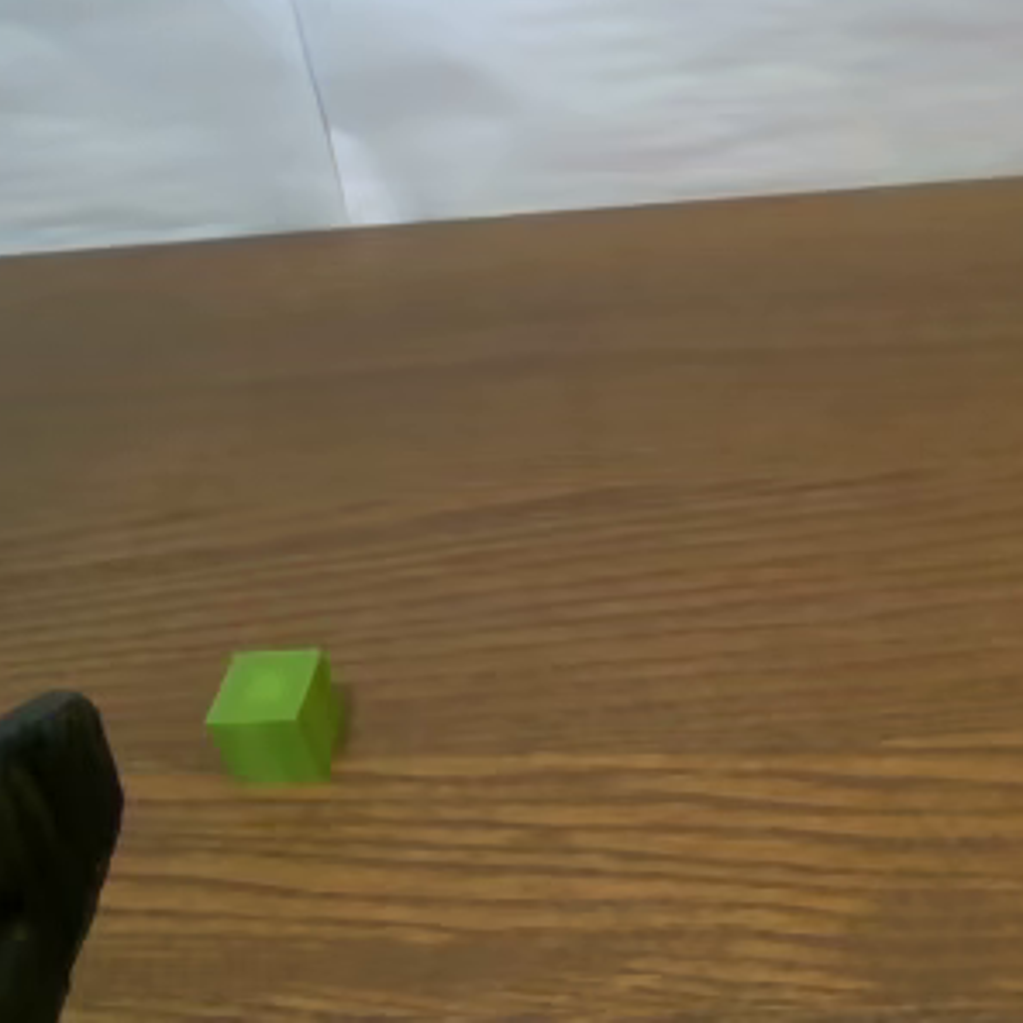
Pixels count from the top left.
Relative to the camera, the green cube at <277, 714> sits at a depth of 30 cm.
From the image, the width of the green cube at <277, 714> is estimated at 4 cm.
